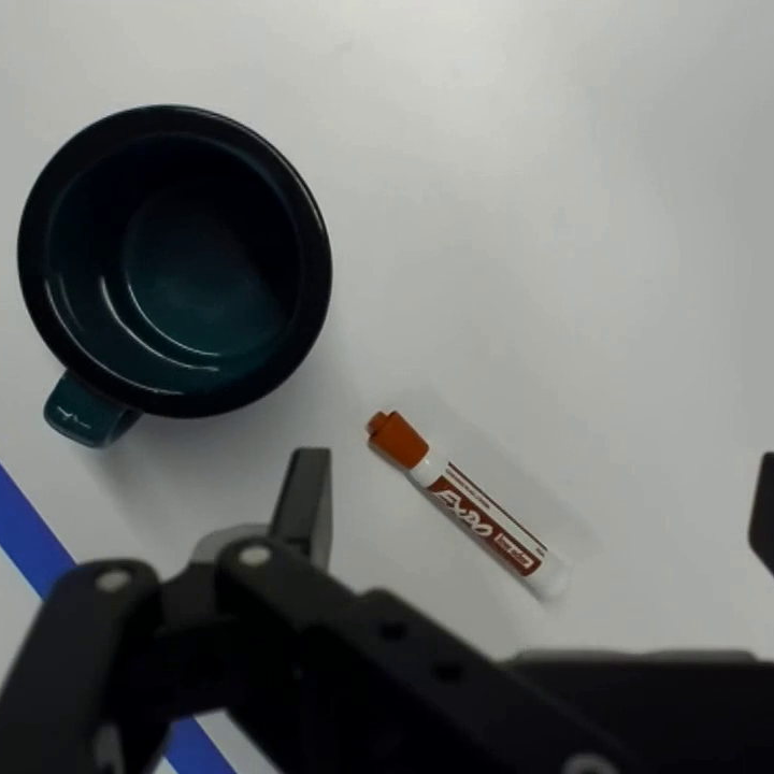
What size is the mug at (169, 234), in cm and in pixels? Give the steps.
Actual size ~ 10.2 cm
Edges: (146, 107), (202, 416)
Size in pixels = sqrt((202 - 146)**2 + (416 - 107)**2) = 314 px
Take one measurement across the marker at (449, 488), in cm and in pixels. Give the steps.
Actual size ~ 12.7 cm
Edges: (370, 419), (565, 589)
Size in pixels = sqrt((565 - 370)**2 + (589 - 419)**2) = 259 px
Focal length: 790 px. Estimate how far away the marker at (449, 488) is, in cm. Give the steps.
Depth = focal length * actual size / size in pixels = 790 * 12.7 / 259 = 38.7 cm
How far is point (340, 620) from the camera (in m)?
0.093
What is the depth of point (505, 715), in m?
0.076
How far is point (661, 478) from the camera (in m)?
0.381
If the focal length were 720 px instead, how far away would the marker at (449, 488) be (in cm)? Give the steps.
Depth = focal length * actual size / size in pixels = 720 * 12.7 / 259 = 35.3 cm
